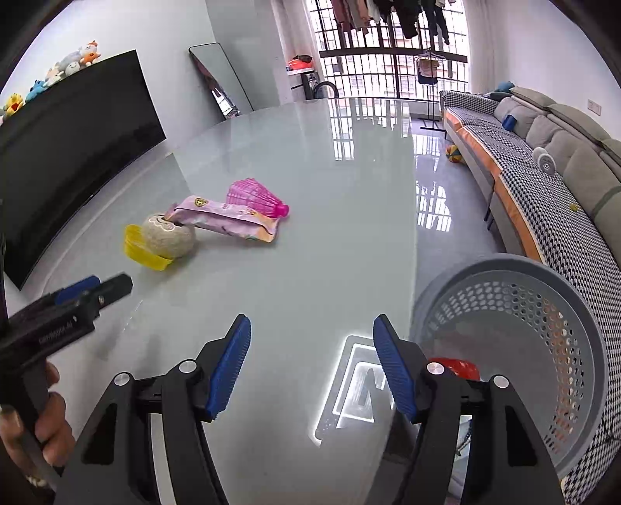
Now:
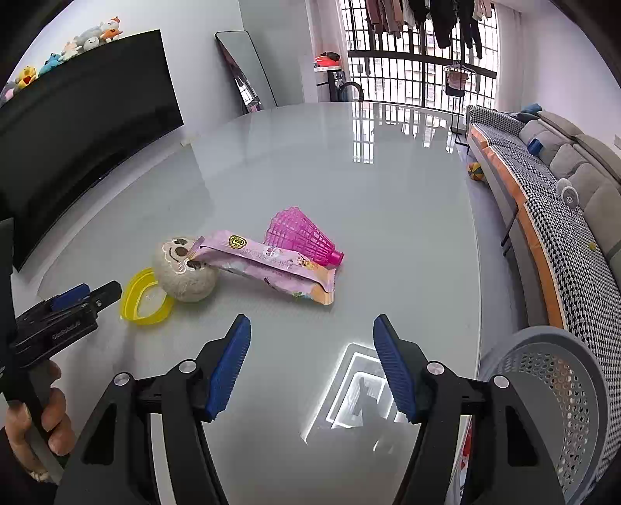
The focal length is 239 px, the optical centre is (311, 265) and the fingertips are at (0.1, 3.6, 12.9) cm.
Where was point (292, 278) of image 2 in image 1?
[242, 224]
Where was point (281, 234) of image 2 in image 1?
[238, 196]
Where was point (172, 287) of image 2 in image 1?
[166, 241]
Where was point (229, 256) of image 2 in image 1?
[196, 213]
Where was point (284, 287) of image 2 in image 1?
[237, 231]
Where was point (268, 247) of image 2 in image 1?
[225, 203]
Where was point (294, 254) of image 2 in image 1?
[244, 207]
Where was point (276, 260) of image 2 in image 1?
[229, 212]
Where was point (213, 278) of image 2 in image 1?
[191, 234]
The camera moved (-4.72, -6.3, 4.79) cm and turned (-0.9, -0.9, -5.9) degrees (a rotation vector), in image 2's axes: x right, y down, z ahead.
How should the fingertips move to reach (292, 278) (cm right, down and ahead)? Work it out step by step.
Match in image 1: (242, 224)
Lens distortion: small
Without the rotation = (242, 224) rotated by (0.9, 0.9, 5.9) degrees = (251, 214)
Shift in y = 214 − 278 = -64 px
Pixels from centre = 214 − 265 = -51 px
Depth = (focal length × move down − pixels from centre × move ahead) / shift = (239 × (-6.3) − (-51) × 4.79) / (-64) = (-1505.7 − (-244.29)) / (-64) = -1261.41 / (-64) = 19.7 cm
Right of the camera = (x − centre x) × depth / focal length = (292 − 311) × 19.7 / 239 = -1.6 cm
Down from the camera = (y − centre y) × depth / focal length = (278 − 265) × 19.7 / 239 = 1.1 cm
From the fingertips = (right, down, depth) − fingertips = (-1.6, 1.1, 19.7) − (0.1, 3.6, 12.9) = (-1.7, -2.5, 6.8) cm
Would the fingertips close on that exact spot? no
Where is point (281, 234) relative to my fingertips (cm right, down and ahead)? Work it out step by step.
Match in image 1: (238, 196)
Lens distortion: too large to triangulate
Estimated depth ≈ 20.1 cm
Right of the camera = (x − centre x) × depth / focal length = (281 − 311) × 20.1 / 239 = -2.5 cm
Down from the camera = (y − centre y) × depth / focal length = (234 − 265) × 20.1 / 239 = -2.6 cm
From the fingertips = (right, down, depth) − fingertips = (-2.5, -2.6, 20.1) − (0.1, 3.6, 12.9) = (-2.6, -6.2, 7.2) cm
Would the fingertips close on that exact spot? no
